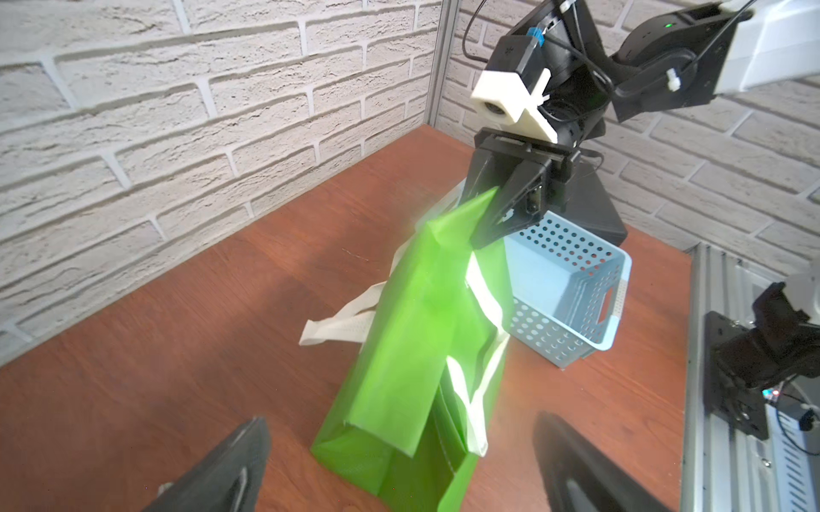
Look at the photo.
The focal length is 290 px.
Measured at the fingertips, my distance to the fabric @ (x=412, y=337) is 0.06 metres.
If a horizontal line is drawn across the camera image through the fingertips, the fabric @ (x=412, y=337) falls above it.
